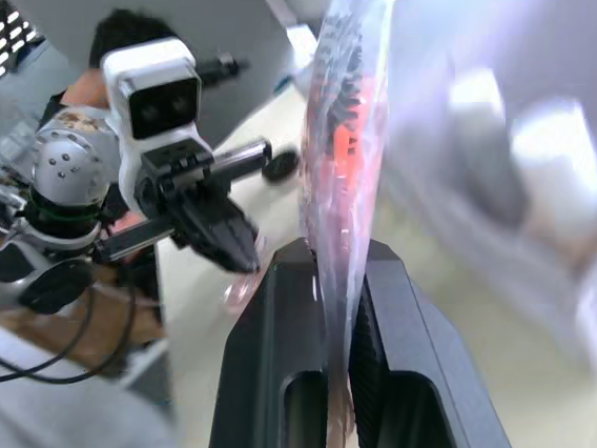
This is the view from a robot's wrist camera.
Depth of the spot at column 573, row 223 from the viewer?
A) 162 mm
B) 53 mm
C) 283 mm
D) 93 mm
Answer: A
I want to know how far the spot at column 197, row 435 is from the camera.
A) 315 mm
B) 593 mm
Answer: A
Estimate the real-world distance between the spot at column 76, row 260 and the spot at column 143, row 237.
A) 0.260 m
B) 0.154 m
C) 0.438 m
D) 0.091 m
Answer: B
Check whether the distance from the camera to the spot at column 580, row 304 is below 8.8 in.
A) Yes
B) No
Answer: A
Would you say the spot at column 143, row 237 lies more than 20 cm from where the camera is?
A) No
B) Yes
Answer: B
